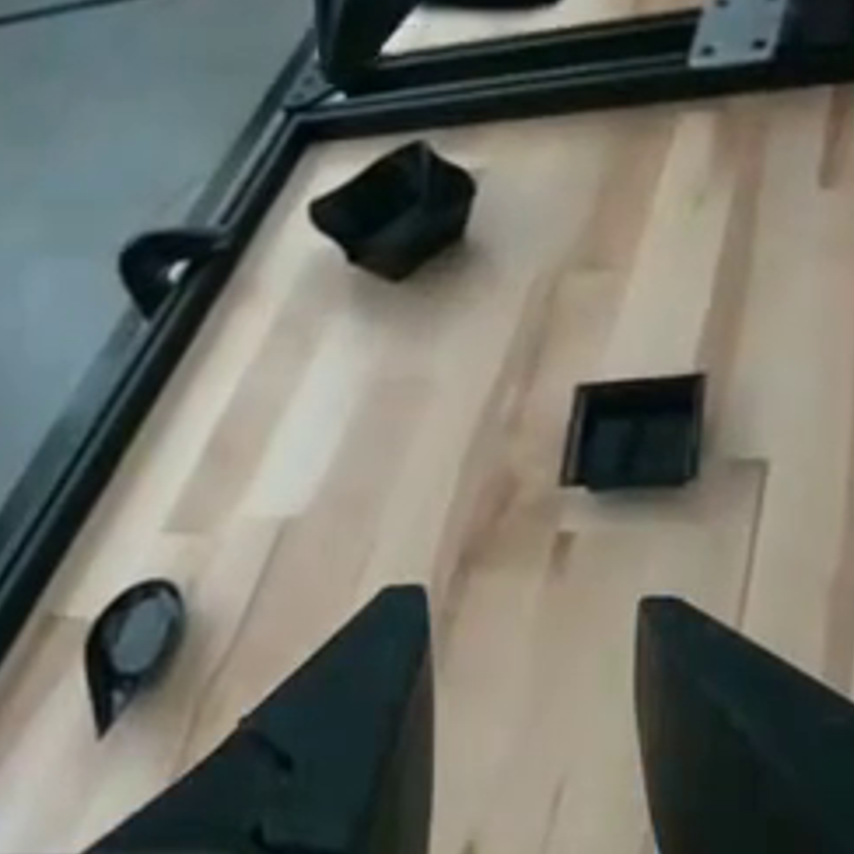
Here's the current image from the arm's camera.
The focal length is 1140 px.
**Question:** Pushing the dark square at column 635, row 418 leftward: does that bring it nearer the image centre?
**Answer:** yes

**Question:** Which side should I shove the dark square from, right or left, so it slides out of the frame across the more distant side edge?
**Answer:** right

